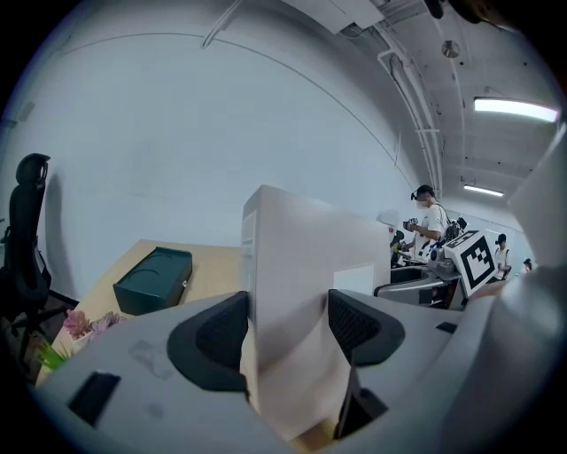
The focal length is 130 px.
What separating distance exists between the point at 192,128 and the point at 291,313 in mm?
877

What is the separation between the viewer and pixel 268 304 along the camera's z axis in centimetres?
7.5

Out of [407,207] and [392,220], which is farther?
[407,207]

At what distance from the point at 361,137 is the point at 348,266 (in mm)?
1550

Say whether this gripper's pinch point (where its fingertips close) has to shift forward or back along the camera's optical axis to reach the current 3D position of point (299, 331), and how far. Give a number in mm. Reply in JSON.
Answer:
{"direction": "back", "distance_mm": 29}

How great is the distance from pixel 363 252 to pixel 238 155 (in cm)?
78.6

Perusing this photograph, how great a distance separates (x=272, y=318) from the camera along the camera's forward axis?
7.5 cm

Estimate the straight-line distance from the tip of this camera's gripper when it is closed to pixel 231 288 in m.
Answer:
0.386

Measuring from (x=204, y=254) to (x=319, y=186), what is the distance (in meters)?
0.890

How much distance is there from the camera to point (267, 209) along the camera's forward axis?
0.270 ft

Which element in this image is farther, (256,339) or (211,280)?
(211,280)

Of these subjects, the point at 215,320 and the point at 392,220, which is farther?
the point at 392,220

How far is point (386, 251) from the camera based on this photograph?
0.136m

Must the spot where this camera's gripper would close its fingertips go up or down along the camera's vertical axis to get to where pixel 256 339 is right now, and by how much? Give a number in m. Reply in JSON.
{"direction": "down", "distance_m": 0.019}

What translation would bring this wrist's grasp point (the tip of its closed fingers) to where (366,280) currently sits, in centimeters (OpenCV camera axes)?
(7.3, 0.1, 0.8)

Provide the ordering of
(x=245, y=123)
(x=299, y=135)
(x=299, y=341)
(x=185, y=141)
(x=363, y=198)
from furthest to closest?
(x=363, y=198) → (x=299, y=135) → (x=245, y=123) → (x=185, y=141) → (x=299, y=341)

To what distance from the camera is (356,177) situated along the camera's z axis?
118.8 cm

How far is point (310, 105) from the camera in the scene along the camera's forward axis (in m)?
0.791

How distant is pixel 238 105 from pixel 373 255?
938mm

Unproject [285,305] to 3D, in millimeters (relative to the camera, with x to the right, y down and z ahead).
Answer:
(0, 51, 79)

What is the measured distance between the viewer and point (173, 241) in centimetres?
61.3

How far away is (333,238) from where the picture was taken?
100 mm

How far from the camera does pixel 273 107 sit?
686 millimetres

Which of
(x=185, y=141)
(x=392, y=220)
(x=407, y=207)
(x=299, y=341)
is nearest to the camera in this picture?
(x=299, y=341)

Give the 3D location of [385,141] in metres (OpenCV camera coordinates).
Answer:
(1.336, -1.139, 1.373)

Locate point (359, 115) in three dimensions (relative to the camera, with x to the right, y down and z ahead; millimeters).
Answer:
(752, -1139, 1045)

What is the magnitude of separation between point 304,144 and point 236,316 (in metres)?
1.019
